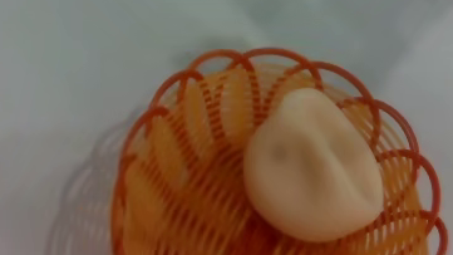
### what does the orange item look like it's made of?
woven plastic or wicker strands

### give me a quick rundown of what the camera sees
An orange basket with a looped rim sits on a whitish surface. Inside it, toward the right, is one smooth, pale cream lump that looks like a bun or dumpling. The image is a bit blurry and the left side is mostly empty apart from a soft shadow.

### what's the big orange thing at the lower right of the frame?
a basket with a looped rim

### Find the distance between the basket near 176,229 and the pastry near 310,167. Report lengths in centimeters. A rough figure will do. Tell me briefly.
Roughly 6 cm.

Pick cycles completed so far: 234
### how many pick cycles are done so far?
234 pick cycles have been completed so far.

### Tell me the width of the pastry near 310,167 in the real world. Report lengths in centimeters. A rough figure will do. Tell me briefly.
Just about 6 cm.

